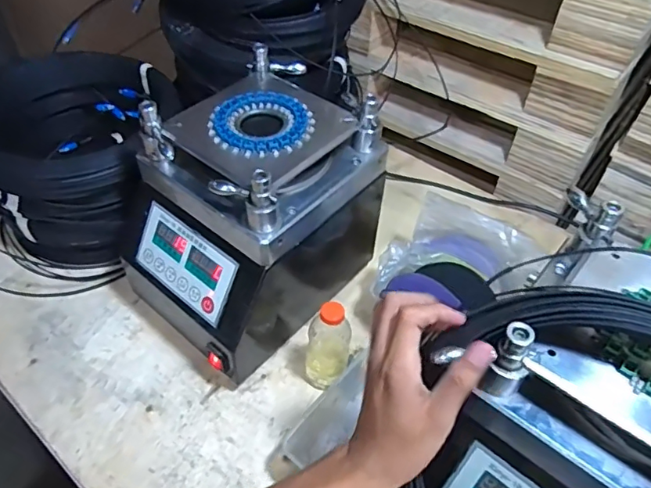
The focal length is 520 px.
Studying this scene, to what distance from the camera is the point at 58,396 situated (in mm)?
646

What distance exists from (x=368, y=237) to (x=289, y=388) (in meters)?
0.238

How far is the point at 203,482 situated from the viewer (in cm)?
59.2

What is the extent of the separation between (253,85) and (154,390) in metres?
0.413

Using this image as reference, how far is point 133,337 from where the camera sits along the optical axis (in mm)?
714

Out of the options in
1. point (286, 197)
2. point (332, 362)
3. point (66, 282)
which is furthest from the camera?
point (66, 282)

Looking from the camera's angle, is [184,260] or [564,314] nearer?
[564,314]

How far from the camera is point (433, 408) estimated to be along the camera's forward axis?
1.248 feet

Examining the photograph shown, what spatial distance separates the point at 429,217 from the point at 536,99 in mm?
371

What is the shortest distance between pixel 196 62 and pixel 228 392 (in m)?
0.568

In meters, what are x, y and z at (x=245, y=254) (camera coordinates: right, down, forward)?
(-0.085, 0.011, 0.544)

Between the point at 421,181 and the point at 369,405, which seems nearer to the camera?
the point at 369,405

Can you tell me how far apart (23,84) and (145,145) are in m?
0.364

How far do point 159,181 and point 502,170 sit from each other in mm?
692

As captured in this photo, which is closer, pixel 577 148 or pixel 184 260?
pixel 184 260

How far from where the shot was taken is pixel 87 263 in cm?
77.3

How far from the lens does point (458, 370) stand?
1.226ft

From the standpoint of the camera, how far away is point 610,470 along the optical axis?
38.3 centimetres

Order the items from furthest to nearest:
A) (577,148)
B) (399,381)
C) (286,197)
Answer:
(577,148)
(286,197)
(399,381)

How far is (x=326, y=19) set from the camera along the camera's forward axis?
81.9 cm

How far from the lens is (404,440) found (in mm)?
388

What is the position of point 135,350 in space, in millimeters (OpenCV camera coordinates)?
(-261, 147, 703)

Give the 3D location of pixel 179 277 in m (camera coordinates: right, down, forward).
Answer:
(-0.176, 0.040, 0.619)
